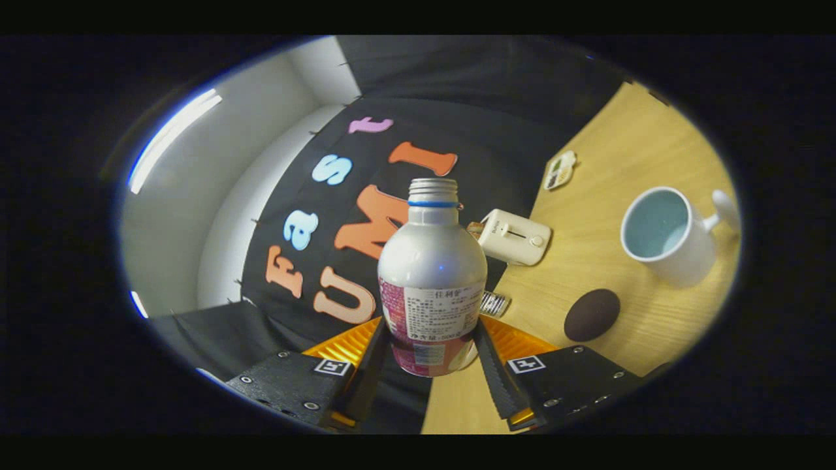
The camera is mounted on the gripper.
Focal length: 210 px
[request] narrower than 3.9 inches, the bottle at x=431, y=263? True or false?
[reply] true
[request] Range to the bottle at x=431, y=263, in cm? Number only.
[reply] 9.7
